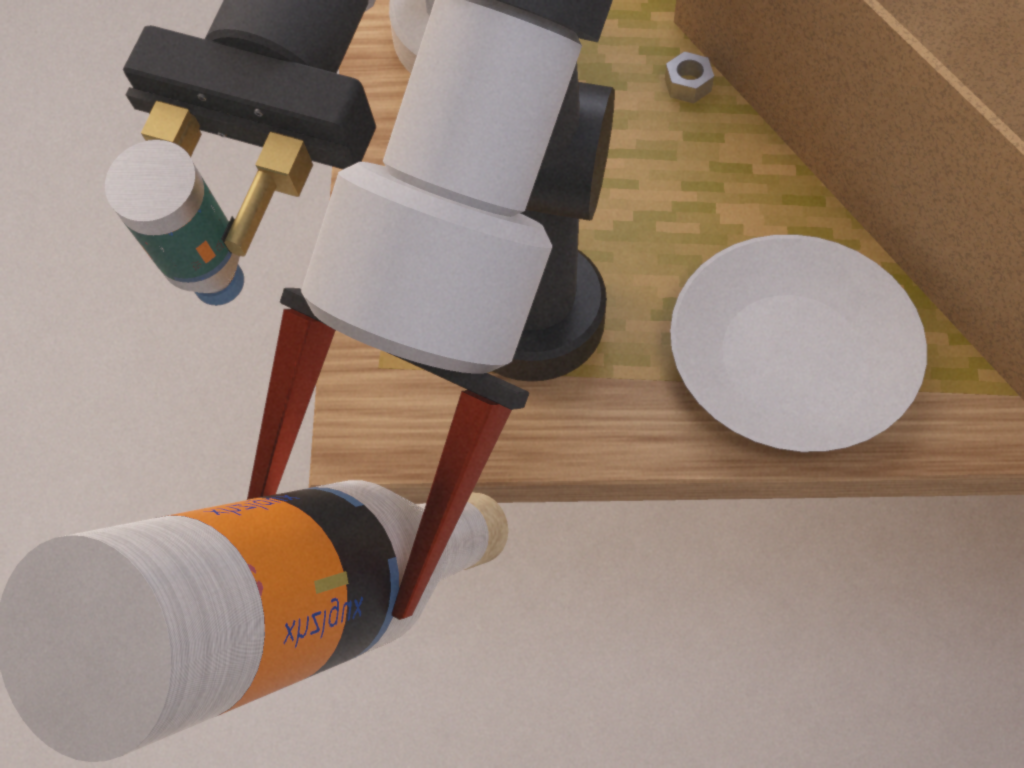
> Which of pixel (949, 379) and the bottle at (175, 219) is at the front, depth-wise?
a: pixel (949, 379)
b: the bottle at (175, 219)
b
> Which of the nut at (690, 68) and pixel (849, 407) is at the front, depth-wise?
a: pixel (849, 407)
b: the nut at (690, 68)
a
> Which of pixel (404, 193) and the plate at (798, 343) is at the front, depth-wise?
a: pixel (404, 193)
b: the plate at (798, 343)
a
